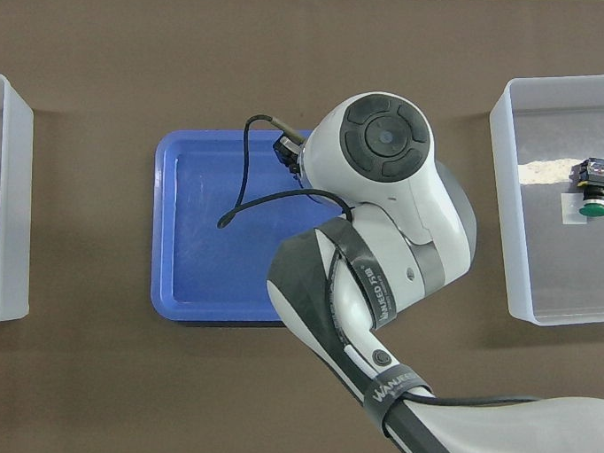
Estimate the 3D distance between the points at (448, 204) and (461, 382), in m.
0.44
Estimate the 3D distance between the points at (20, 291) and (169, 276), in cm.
20.0
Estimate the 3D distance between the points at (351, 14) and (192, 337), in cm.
53.7
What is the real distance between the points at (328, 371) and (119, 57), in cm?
55.8
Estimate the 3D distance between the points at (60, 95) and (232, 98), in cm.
25.3
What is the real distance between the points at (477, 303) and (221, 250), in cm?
37.5
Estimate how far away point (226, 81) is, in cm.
90.9
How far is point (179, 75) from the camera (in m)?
0.91
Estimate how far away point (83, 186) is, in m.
0.89
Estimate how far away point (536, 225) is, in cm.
88.5
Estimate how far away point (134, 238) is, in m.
0.88
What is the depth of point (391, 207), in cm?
48.3
